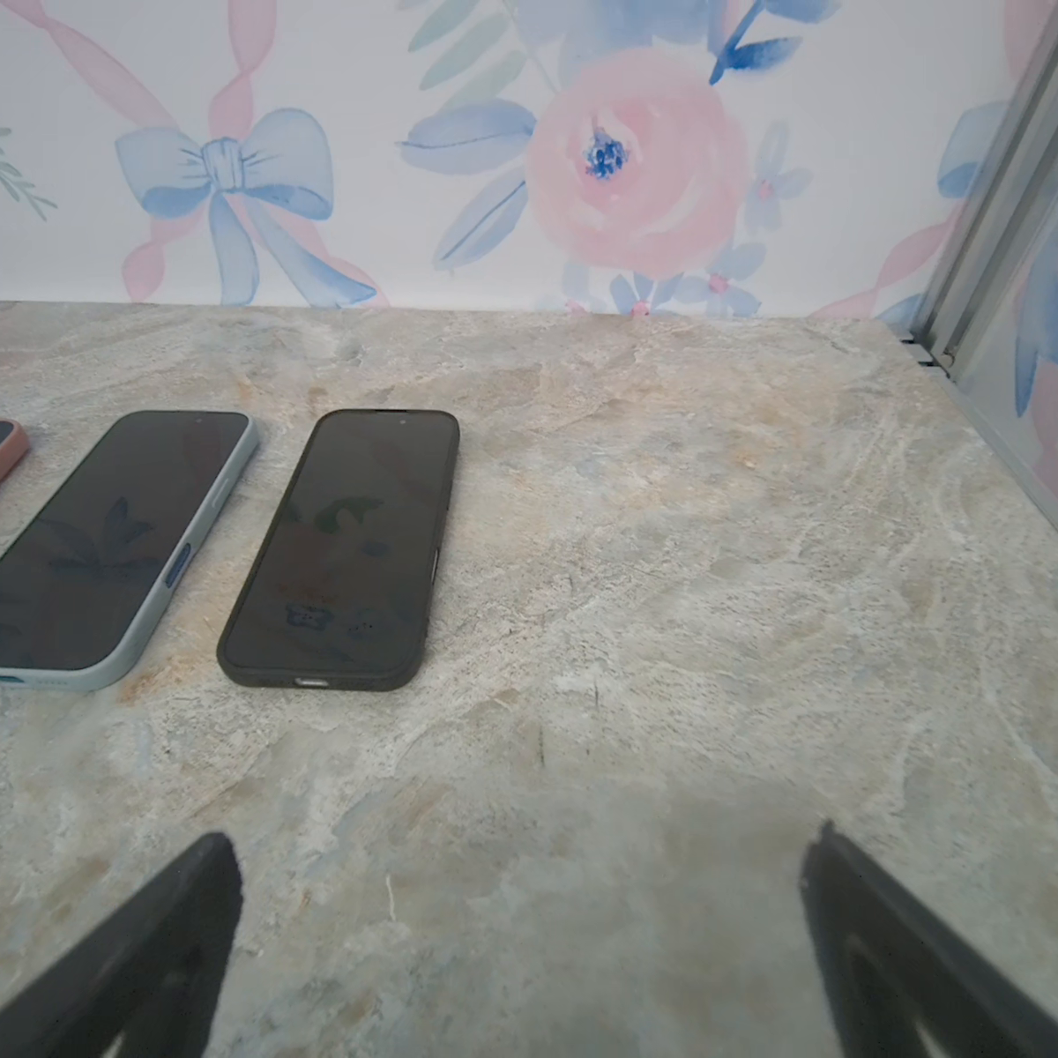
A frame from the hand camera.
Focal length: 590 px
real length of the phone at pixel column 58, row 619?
17.0 centimeters

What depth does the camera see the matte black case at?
24.5 centimeters

